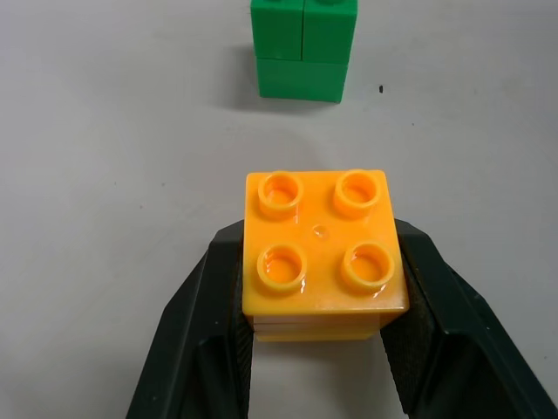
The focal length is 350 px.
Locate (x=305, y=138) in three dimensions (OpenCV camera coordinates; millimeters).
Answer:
(10, -26, 126)

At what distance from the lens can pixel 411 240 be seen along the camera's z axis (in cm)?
7.8

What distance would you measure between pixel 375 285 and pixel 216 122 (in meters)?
0.089

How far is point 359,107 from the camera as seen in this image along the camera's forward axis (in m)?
0.130

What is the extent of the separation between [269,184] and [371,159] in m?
0.057

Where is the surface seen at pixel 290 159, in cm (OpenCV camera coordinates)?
(0.4, -1.8, 12.2)

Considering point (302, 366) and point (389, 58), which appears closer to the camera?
point (302, 366)

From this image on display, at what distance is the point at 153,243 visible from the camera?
4.21 inches

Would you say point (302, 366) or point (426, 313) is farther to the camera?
point (302, 366)

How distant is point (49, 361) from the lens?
0.093m

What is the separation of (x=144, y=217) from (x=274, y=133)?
2.14 inches

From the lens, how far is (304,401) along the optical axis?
3.31 inches

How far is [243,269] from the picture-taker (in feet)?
0.237

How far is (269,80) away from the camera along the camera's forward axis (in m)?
0.124

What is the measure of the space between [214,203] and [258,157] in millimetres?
24

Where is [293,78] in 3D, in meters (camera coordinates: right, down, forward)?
(0.005, -0.047, 0.123)

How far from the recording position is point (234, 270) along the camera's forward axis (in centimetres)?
7.1

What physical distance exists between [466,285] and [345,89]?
9.2 cm

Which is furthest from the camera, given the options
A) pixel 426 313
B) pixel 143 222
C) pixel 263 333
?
pixel 143 222

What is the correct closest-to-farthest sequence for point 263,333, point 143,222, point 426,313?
point 426,313
point 263,333
point 143,222

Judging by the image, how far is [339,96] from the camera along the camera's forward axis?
12.8 cm

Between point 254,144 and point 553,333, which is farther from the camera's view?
point 254,144

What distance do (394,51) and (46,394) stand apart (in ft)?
0.542
